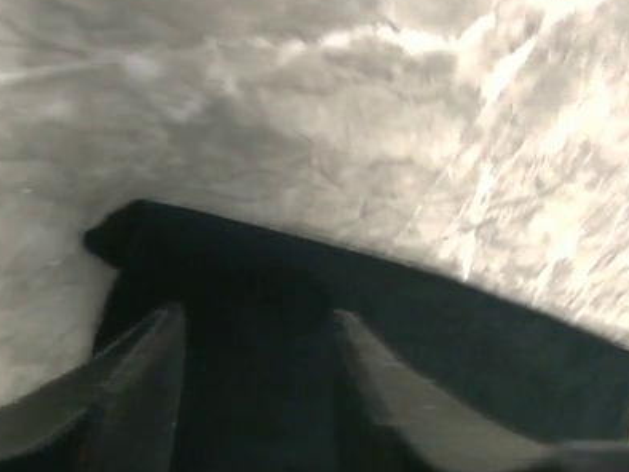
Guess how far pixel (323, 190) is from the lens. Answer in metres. ~0.167 m
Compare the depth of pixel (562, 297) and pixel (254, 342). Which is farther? Pixel (562, 297)
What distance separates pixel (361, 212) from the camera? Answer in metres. ~0.175 m
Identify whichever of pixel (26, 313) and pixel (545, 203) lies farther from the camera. Pixel (545, 203)
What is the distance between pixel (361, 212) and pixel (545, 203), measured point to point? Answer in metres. ~0.068 m
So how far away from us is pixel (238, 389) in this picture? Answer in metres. ~0.174 m
